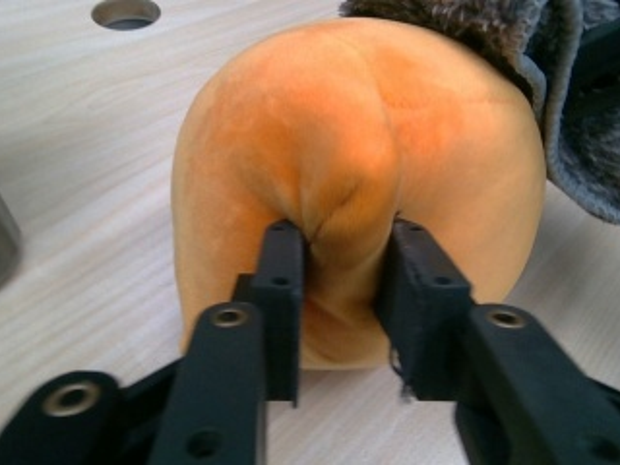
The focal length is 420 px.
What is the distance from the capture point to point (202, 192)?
0.10 m

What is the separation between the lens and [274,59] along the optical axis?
92mm

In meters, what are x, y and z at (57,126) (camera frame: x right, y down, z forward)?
(-0.146, -0.061, 0.238)

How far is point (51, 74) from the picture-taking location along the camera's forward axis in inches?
10.35

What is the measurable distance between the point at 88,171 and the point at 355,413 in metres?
0.18

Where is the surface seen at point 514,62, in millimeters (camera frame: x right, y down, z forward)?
(58, -48, 119)

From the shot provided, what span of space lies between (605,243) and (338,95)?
0.22 metres

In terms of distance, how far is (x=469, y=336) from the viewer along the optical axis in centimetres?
6.6

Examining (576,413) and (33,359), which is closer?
(576,413)

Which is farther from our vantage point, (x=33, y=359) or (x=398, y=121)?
(x=33, y=359)

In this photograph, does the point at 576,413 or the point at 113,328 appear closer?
the point at 576,413

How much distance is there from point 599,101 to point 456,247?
7.4 centimetres

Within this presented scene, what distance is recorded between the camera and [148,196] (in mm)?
216

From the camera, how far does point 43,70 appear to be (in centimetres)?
26.4

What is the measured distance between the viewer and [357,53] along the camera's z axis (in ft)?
0.30

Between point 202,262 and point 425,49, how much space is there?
0.07 meters

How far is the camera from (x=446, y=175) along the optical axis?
96 millimetres

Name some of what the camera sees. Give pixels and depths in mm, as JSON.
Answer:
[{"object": "grey fleece", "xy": [611, 165], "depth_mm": 136}, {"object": "orange fabric", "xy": [351, 194], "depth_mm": 83}]
